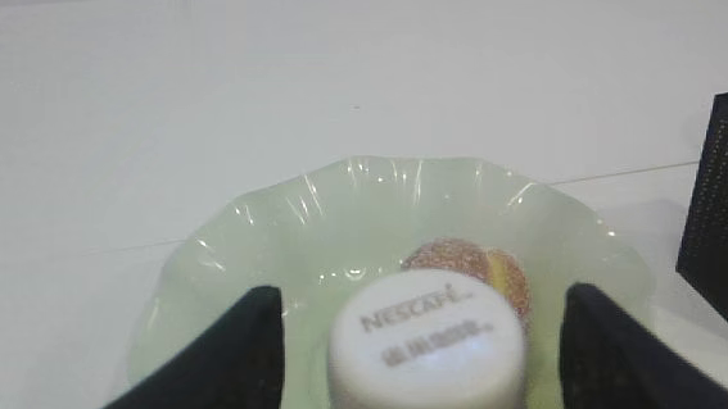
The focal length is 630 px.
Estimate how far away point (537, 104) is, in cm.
55.8
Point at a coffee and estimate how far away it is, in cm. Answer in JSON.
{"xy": [426, 378], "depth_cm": 9.0}
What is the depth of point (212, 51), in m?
0.692
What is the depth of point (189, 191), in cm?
44.4
